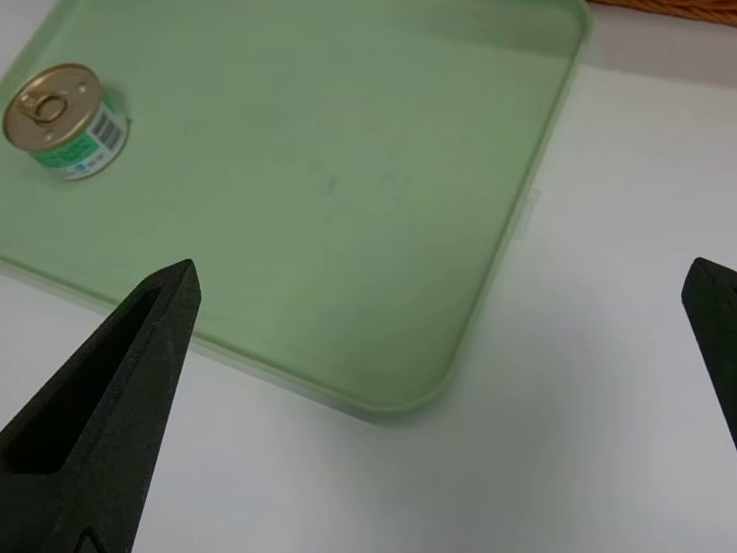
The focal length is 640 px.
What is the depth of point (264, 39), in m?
0.41
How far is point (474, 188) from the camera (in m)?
0.33
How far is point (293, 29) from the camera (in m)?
0.41
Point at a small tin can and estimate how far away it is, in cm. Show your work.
Pixel: (63, 118)
Edge pixels: (26, 82), (108, 164)
Apparent span = √((108 − 26)² + (164 − 82)²) = 116 px
Actual span ≈ 7.5 cm
Depth = focal length × actual span ÷ apparent span = 640 × 7.5 ÷ 116 = 41.4 cm
